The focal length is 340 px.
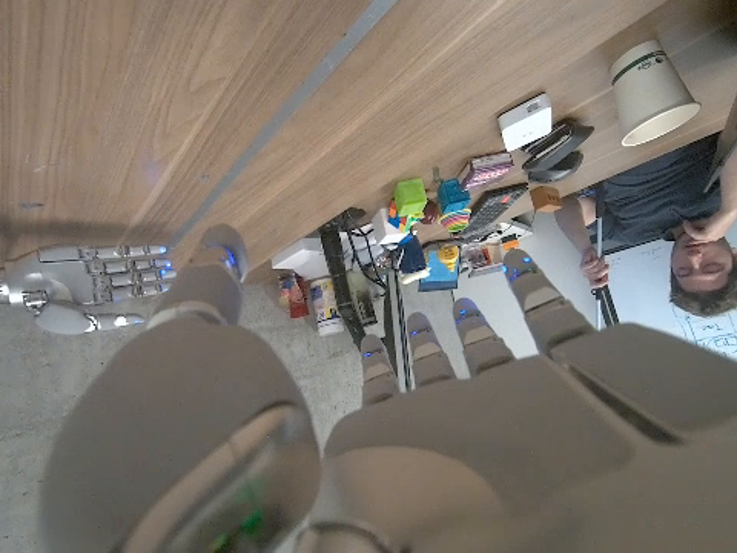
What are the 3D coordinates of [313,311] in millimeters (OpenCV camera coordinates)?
(-235, 137, 1428)

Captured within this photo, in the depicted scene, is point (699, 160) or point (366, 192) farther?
point (699, 160)

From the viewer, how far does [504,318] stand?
2253mm

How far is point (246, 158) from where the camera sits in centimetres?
46.6

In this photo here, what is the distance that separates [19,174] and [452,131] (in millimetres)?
569

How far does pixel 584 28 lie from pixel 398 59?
216mm

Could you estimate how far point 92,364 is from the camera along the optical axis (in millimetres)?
825

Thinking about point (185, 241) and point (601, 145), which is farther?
point (601, 145)

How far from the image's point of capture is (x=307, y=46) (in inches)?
13.11

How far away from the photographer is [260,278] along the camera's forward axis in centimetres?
120.5

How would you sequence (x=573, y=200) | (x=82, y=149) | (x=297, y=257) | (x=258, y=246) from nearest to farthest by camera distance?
1. (x=82, y=149)
2. (x=258, y=246)
3. (x=297, y=257)
4. (x=573, y=200)

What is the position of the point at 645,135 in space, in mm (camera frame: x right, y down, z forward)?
(420, -196, 561)

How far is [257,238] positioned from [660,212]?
141.9 centimetres

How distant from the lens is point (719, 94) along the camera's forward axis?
0.75 metres

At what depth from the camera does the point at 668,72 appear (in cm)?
51.8

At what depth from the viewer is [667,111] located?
19.80 inches

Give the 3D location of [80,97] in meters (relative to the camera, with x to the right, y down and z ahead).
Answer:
(-0.274, -0.156, 0.313)

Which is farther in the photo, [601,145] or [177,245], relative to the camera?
[601,145]

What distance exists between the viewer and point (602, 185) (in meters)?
1.30

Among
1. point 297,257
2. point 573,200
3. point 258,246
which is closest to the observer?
point 258,246

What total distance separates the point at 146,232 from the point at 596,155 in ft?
3.35

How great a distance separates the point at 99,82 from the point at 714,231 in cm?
157.5

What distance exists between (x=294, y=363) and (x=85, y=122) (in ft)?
3.46
